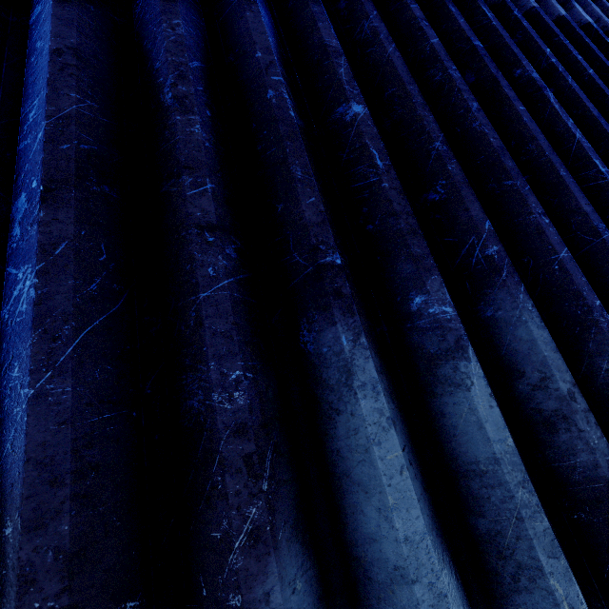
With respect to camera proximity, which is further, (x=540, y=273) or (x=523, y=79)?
(x=523, y=79)

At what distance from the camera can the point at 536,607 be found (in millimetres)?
1050

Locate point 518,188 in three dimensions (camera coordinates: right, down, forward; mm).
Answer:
(1365, -739, 1946)

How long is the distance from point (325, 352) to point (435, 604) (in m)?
0.84

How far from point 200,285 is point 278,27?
2.23 m

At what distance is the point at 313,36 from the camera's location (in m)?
2.08

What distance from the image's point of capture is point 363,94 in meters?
2.15

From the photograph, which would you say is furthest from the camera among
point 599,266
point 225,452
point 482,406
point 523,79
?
point 523,79

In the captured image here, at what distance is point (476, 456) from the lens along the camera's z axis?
1.21 metres

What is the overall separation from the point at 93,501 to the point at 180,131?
146 cm

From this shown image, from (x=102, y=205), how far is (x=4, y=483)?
3.22 feet

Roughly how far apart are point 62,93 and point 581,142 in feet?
11.4

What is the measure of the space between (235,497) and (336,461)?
1.26 feet

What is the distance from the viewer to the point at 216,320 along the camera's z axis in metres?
1.10

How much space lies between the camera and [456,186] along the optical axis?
1.79 meters

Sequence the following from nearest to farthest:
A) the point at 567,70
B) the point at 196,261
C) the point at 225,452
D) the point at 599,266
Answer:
1. the point at 225,452
2. the point at 196,261
3. the point at 599,266
4. the point at 567,70

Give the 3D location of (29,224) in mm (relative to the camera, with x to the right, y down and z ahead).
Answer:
(-997, -292, 1105)

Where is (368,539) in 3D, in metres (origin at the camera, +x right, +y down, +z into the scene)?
(0.21, 0.78, 1.02)

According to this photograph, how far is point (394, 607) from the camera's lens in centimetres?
95

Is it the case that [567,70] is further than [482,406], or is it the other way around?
[567,70]

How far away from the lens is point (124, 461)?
953mm

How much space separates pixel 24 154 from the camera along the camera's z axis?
1267mm

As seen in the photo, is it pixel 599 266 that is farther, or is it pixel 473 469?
pixel 599 266
